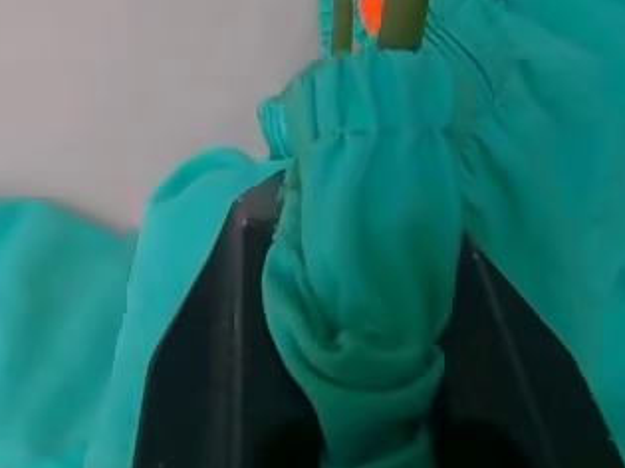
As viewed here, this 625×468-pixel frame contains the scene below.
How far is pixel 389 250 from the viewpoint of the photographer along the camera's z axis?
63mm

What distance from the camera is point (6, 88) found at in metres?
0.288

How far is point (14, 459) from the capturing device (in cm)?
21.7

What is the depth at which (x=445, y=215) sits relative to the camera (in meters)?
0.065

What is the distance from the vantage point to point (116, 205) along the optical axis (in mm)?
265

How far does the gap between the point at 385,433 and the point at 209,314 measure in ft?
0.056

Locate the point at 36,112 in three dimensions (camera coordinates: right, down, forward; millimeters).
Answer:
(-103, -46, 282)

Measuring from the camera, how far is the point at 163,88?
0.891 feet

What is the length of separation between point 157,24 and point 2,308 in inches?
4.49

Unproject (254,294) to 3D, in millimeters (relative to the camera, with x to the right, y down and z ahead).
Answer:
(-5, 5, 66)

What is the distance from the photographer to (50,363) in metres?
0.229

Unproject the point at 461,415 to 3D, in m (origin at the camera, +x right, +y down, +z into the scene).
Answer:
(0.011, 0.014, 0.062)

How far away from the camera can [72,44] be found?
0.286m

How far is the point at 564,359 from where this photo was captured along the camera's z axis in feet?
0.219

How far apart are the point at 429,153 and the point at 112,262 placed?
0.665 feet
